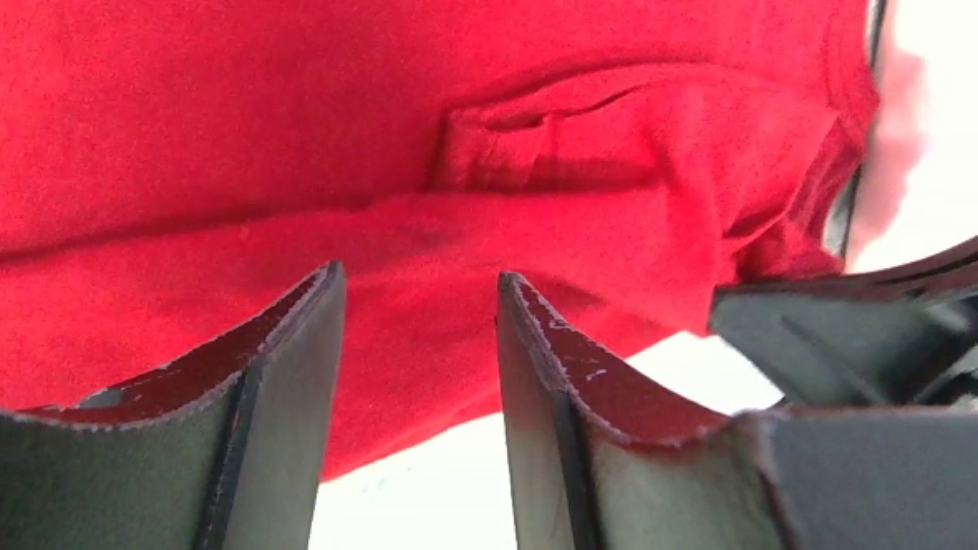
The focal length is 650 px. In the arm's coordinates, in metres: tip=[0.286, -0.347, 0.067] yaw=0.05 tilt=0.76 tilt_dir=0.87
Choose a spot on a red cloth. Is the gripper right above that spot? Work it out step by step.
Red cloth: pixel (450, 45)
Where the gripper would land: (342, 222)
Gap right in the picture ≈ 0.037 m
Gap up in the picture ≈ 0.047 m
Picture right, in the arm's axes = (cos(yaw), sin(yaw)) = (cos(0.05), sin(0.05)) = (0.999, 0.050)
Picture up, in the arm's axes = (-sin(yaw), cos(yaw)) = (-0.050, 0.999)
Move = gap right × picture right + gap up × picture up = 0.037 × (0.999, 0.050) + 0.047 × (-0.050, 0.999) = (0.035, 0.049) m
New position = tip + move = (0.286, -0.347) + (0.035, 0.049) = (0.321, -0.298) m
Length of the move = √(0.035² + 0.049²) = 0.060 m
Lined up (within 0.02 m)? 0.060 ≥ 0.02, so no
